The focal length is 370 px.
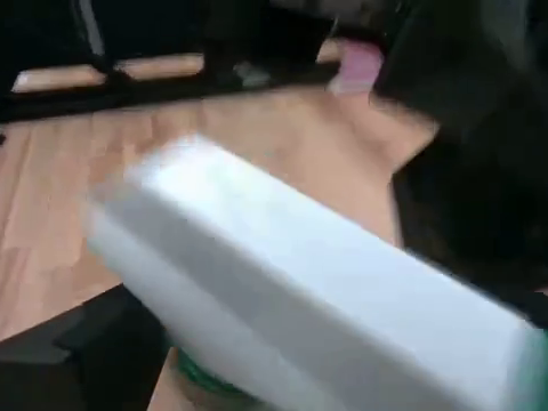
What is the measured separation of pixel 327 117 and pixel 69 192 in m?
0.404

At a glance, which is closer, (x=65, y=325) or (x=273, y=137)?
(x=65, y=325)

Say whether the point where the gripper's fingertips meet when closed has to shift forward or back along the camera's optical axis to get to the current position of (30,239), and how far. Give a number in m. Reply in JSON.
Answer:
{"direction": "forward", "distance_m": 0.296}

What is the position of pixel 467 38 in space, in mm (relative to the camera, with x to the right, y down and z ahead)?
(61, -53, 117)

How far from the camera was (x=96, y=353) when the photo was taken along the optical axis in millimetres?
62

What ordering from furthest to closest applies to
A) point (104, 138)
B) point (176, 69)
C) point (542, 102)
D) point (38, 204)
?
point (176, 69) → point (104, 138) → point (38, 204) → point (542, 102)

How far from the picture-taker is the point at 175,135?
1.854ft

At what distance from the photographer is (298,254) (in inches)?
2.73

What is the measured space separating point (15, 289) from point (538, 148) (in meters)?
0.427

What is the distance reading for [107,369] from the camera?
6.6cm

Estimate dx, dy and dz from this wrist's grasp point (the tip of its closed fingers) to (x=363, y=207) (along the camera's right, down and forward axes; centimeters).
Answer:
(10.2, -1.7, 35.5)

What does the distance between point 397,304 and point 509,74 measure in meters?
0.089

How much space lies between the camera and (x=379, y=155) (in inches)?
21.52

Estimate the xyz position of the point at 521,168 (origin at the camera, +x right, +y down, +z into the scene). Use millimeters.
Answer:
(76, -11, 114)

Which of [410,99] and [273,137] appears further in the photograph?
[273,137]

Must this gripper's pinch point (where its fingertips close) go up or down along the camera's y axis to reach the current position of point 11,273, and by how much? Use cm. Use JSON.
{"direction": "down", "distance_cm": 5.0}

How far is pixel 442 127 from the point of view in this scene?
5.27 inches

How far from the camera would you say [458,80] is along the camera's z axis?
0.407 ft

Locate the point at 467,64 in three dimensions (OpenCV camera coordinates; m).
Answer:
(0.063, -0.046, 0.120)

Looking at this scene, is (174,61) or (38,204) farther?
(174,61)

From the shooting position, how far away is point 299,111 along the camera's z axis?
631 mm

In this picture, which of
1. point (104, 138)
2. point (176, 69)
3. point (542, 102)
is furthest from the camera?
point (176, 69)

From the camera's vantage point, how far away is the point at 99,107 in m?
0.612

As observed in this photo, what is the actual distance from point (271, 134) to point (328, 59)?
242 millimetres

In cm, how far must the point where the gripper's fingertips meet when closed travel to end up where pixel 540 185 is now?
7.5

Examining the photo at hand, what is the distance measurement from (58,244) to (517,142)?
42.8 cm

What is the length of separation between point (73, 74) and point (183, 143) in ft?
1.029
